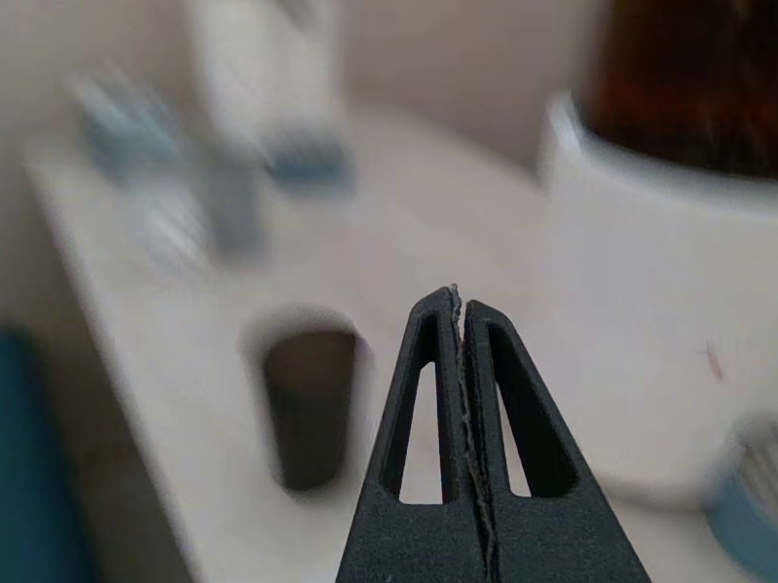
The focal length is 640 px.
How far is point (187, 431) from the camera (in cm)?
50.2
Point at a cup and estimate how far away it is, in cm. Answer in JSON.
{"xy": [308, 407], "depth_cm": 40.9}
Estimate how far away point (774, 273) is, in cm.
35.3
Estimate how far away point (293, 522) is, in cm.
43.7
